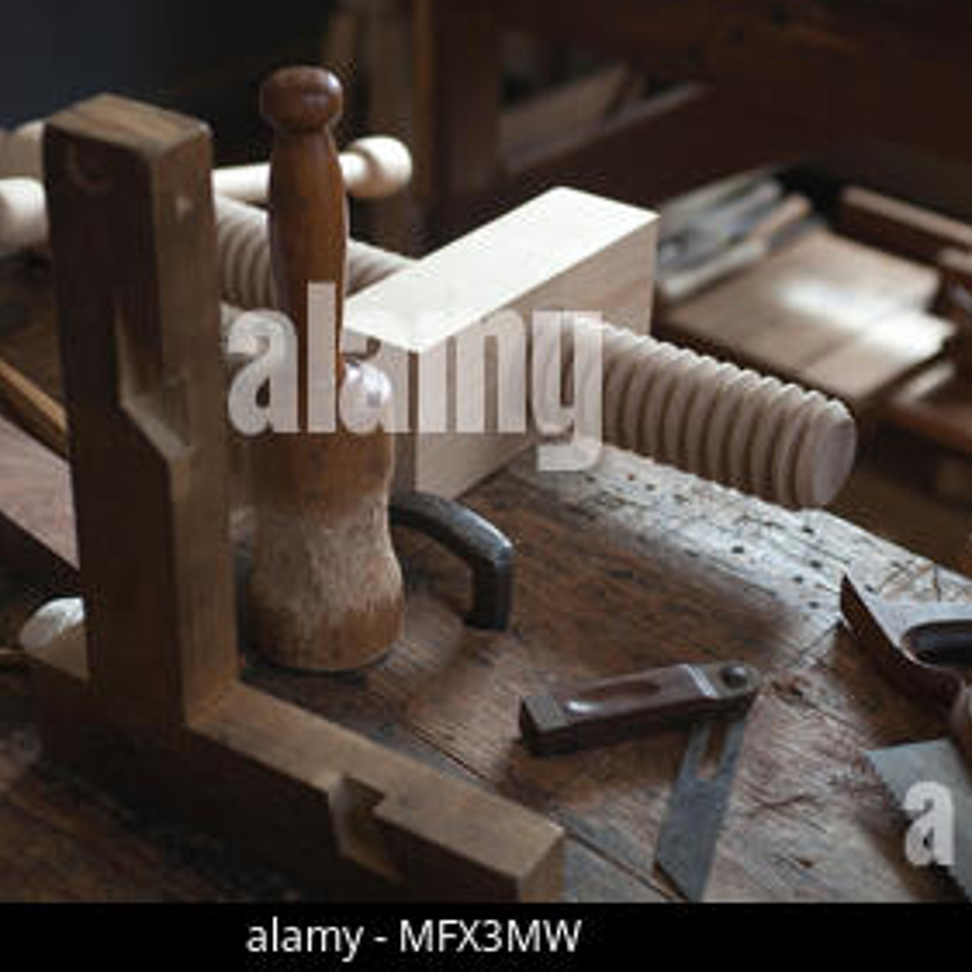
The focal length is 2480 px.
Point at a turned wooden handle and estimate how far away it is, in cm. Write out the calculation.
Location: (306, 198)
Edge pixels: (299, 67), (306, 378)
Span in the image = sqrt((306 - 299)^2 + (378 - 67)^2) = 311 px
Actual span: about 16.0 cm
Distance = focal length * actual span / span in the image = 2480 * 16.0 / 311 = 127.6 cm
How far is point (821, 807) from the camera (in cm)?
133.4
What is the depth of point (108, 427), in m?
1.24
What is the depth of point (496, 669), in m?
1.44
